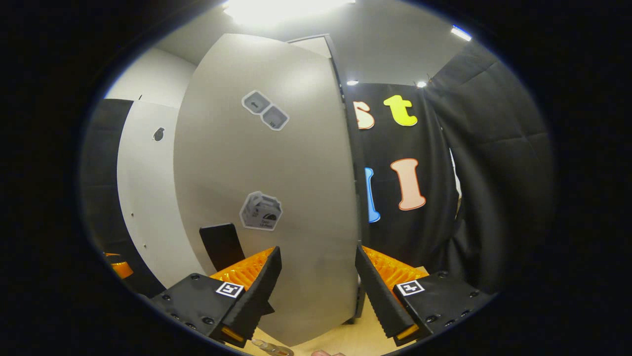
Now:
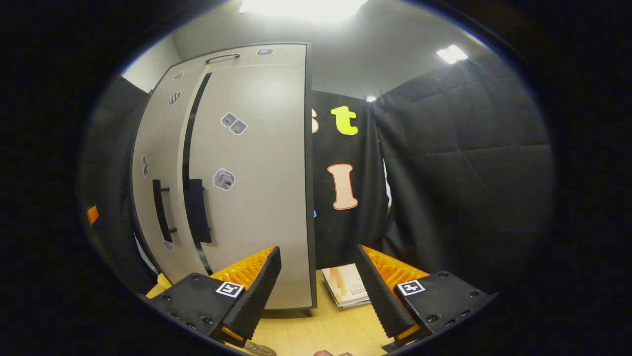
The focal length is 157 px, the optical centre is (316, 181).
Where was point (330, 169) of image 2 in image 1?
[393, 165]
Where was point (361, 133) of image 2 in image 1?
[421, 123]
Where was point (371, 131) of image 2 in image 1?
[431, 119]
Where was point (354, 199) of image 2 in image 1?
[421, 197]
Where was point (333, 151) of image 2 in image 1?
[393, 145]
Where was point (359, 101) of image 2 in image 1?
[410, 87]
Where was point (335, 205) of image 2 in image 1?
[401, 206]
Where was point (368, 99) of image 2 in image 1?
[418, 84]
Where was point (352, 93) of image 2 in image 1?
[402, 80]
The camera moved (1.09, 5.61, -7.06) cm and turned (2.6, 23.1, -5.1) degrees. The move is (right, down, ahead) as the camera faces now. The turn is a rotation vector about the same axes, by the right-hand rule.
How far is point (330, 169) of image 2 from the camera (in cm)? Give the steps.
Same point in image 1: (393, 165)
Lens distortion: too large to triangulate
Estimated depth: about 99.9 cm
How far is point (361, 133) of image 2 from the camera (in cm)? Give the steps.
Same point in image 1: (421, 123)
Lens distortion: too large to triangulate
Estimated depth: about 111.2 cm
